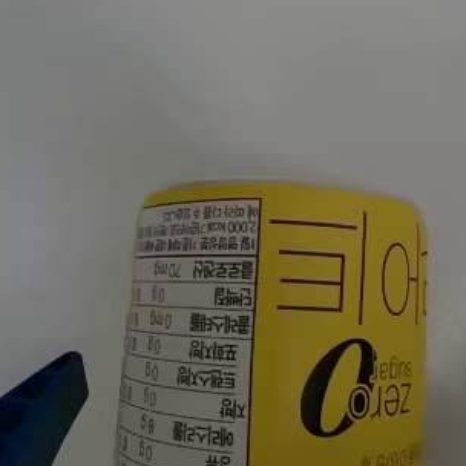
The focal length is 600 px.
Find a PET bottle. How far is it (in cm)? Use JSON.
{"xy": [276, 390], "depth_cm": 10.2}
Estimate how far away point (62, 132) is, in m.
0.177
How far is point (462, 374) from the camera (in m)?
0.150
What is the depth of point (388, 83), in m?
0.169
